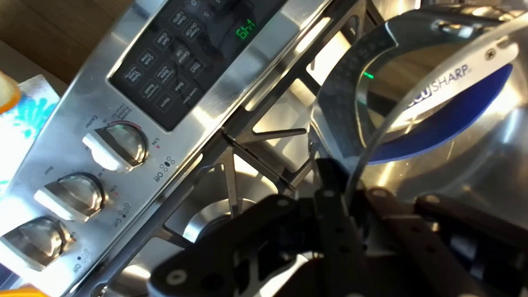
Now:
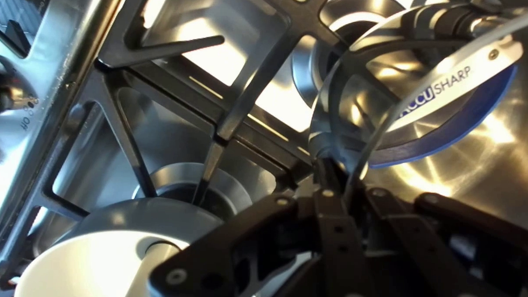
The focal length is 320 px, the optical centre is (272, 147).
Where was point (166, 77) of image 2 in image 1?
[255, 146]
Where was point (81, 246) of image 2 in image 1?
hidden
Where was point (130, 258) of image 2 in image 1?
hidden
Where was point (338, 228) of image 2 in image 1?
on the gripper
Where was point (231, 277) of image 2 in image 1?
on the gripper
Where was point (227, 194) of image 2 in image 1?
hidden
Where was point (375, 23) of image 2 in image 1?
hidden
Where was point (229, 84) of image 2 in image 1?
[274, 146]
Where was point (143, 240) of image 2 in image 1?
hidden
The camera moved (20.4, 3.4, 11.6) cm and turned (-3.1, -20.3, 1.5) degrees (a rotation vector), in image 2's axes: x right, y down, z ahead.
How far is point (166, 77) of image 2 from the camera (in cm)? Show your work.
In image 1: (255, 146)
Lens distortion: small
Without the rotation = (255, 146) rotated by (3.1, 20.3, -1.5) degrees = (371, 127)
Shift in x = 371 - 166 = 205 px
Pixels from centre = 371 - 272 = 99 px
Depth = (focal length * move right - pixels from centre * move ahead) / shift = (320 * 20.4 - 99 * 11.6) / 205 = (6528 - 1148.4) / 205 = 5379.6 / 205 = 26.2 cm
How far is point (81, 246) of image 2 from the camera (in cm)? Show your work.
In image 1: hidden, so can't triangulate
Estimated depth ~ 26.1 cm
